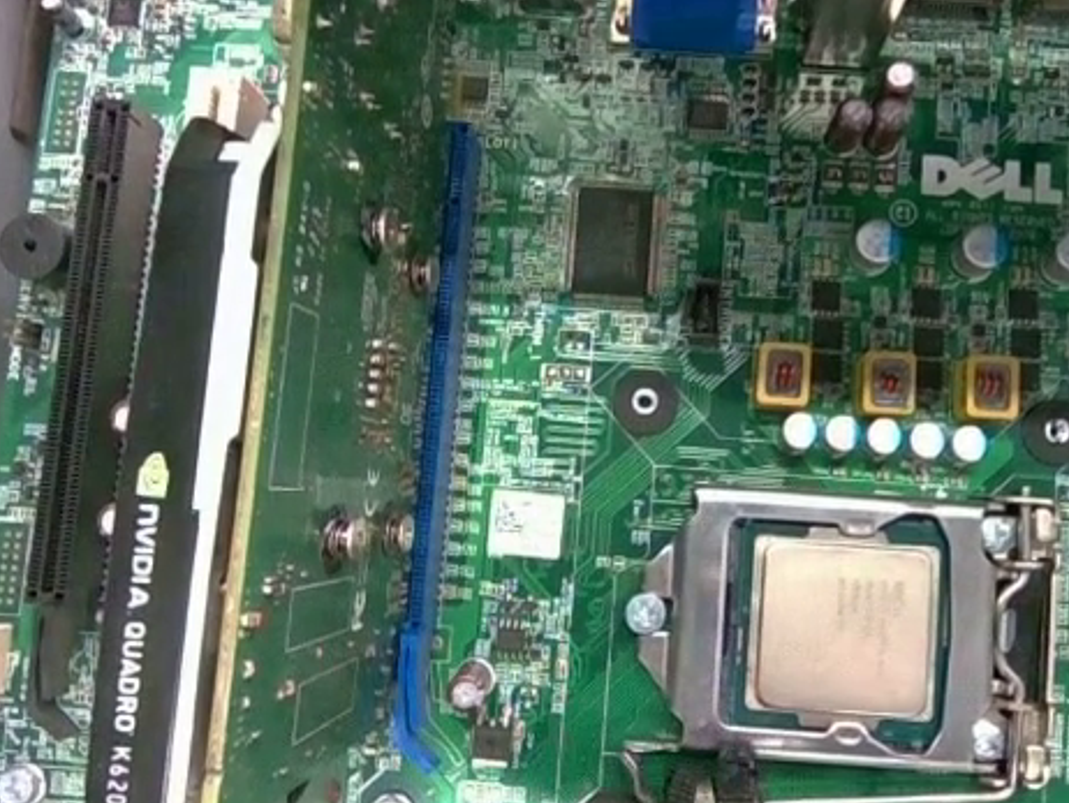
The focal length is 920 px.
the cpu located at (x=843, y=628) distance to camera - 15.8 cm
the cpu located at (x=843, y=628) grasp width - 3.2 cm
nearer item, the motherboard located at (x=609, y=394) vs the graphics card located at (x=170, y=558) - the graphics card
